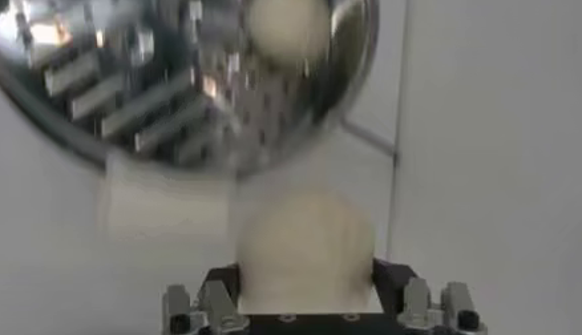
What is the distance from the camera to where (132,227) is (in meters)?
0.281

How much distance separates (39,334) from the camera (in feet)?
1.359

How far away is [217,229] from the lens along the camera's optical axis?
1.002 ft

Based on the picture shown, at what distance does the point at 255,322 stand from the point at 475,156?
0.421 metres

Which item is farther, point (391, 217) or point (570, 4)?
point (391, 217)

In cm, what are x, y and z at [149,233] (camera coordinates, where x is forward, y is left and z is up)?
(28.7, 9.3, -4.3)

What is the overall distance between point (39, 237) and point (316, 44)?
1.067 feet

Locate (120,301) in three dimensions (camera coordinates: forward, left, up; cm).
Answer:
(44.6, 17.6, -13.7)

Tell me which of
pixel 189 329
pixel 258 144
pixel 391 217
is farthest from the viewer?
pixel 391 217

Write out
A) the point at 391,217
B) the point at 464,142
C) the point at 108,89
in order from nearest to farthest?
the point at 108,89 < the point at 464,142 < the point at 391,217

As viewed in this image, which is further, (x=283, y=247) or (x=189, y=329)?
(x=283, y=247)

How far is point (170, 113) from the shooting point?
1.153ft

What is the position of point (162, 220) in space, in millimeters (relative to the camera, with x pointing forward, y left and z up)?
(287, 84, -35)

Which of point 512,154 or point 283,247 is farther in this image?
point 512,154

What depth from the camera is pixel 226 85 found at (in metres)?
0.375

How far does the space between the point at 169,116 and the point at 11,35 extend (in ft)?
0.401

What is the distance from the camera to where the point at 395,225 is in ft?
1.949

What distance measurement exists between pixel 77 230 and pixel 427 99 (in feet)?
1.530

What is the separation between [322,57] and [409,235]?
11.77 inches

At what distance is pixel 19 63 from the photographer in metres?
0.307

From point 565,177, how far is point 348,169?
0.808ft

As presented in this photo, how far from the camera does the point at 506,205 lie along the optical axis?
0.464 meters

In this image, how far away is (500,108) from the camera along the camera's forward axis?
49.3 cm
